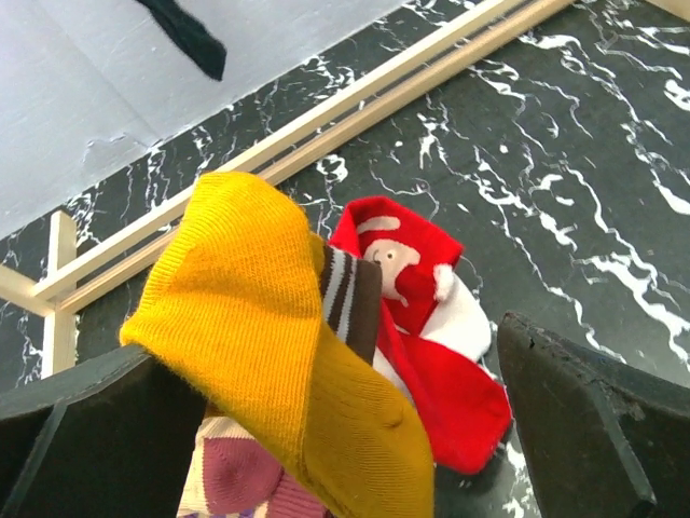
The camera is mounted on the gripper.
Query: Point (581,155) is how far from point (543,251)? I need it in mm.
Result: 82
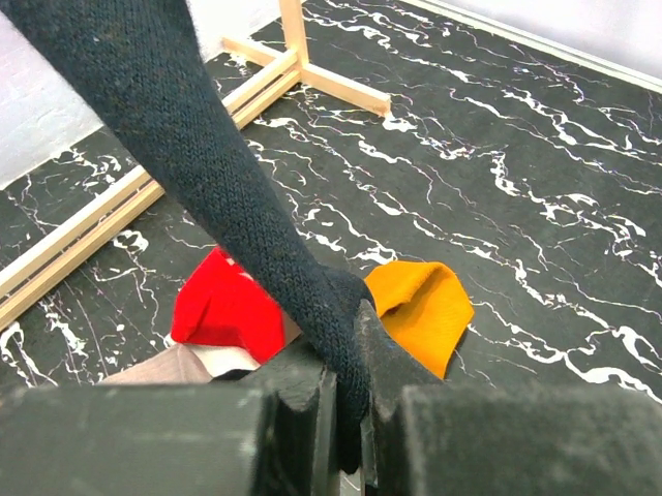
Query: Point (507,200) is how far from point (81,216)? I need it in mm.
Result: 411
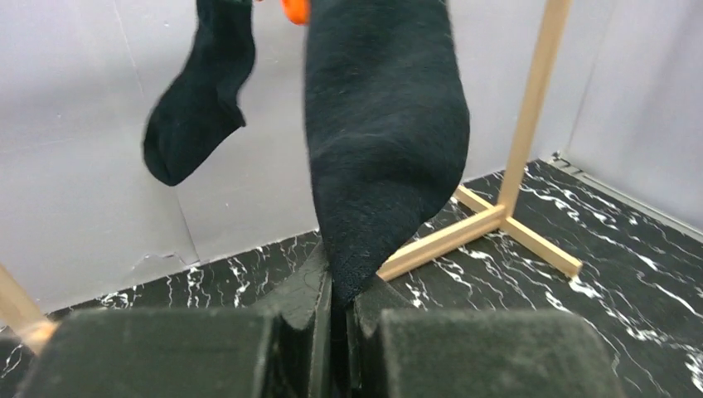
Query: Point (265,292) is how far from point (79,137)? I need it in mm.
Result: 301
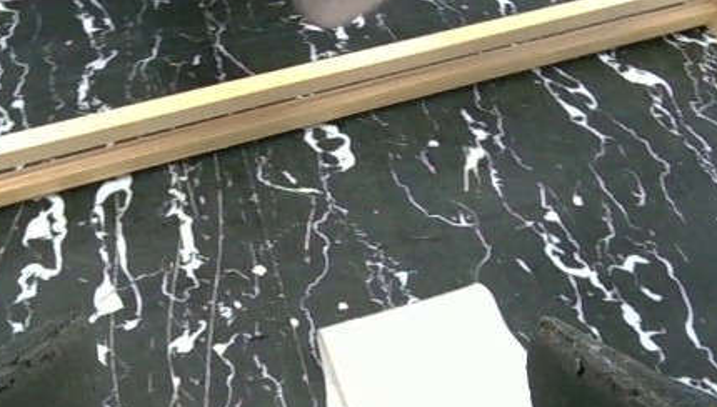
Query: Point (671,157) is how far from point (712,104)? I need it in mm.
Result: 62
